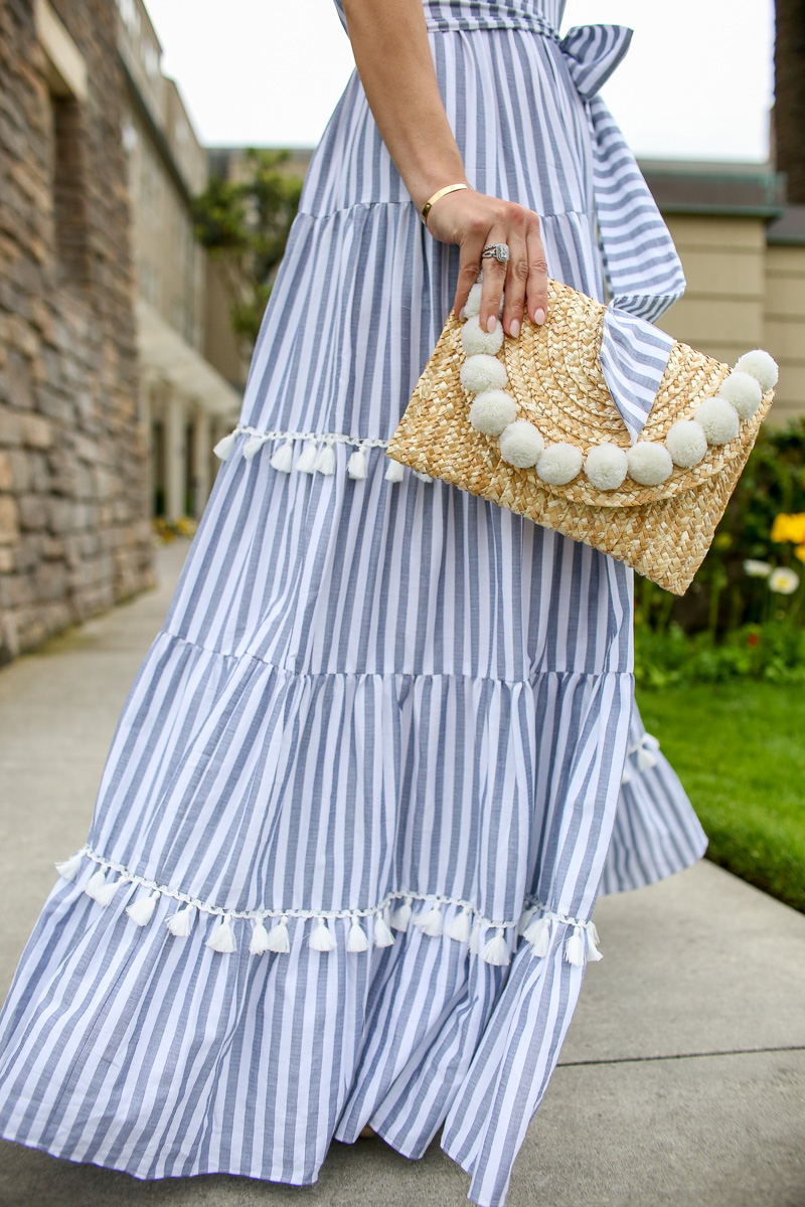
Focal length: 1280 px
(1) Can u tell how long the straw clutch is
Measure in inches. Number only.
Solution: 11.4
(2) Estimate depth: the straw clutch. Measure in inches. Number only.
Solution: 43.7
